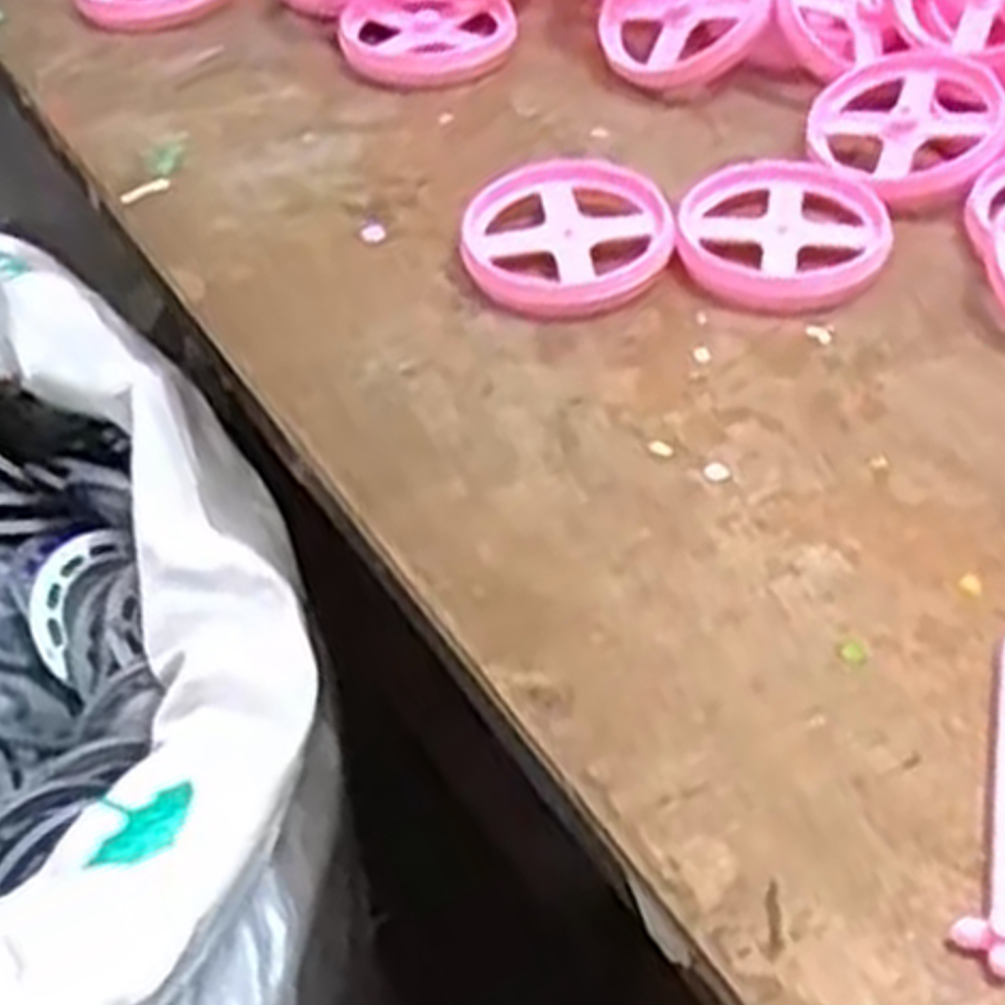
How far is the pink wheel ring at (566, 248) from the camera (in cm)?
51.2
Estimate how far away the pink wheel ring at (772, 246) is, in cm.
51.1
